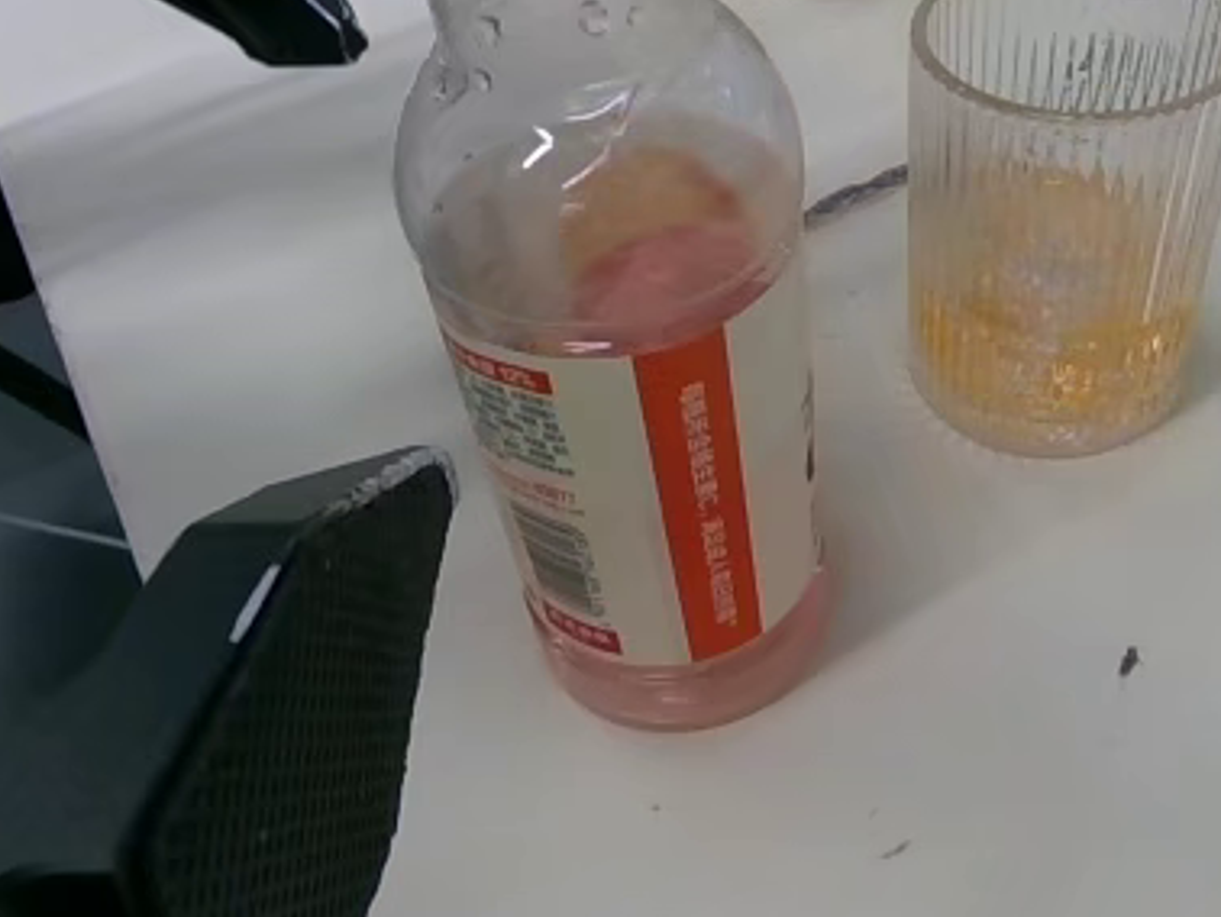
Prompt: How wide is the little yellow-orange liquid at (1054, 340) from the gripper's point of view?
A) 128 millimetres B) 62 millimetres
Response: B)

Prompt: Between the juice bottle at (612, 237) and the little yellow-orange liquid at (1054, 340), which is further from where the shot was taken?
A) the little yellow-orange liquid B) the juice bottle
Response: A)

